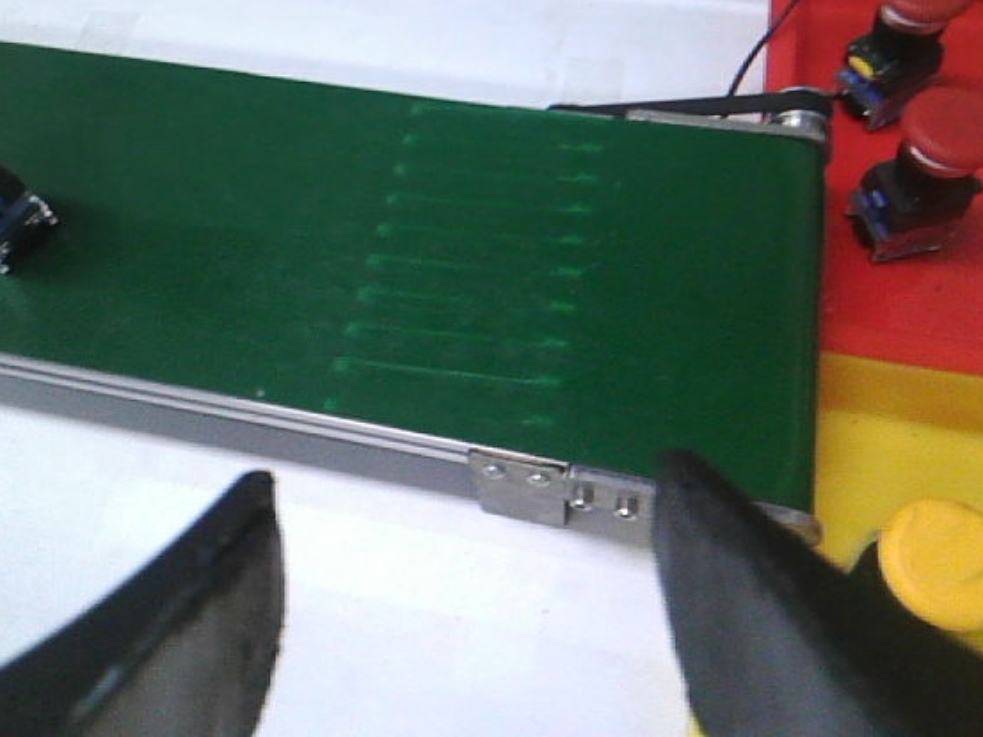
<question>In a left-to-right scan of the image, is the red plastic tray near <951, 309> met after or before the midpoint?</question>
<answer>after</answer>
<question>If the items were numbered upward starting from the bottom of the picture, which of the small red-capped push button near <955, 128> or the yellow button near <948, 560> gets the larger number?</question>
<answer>the small red-capped push button</answer>
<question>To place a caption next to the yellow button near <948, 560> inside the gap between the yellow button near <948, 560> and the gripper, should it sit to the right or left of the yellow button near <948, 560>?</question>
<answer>left</answer>
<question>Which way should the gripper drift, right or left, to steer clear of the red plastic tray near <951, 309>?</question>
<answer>left</answer>
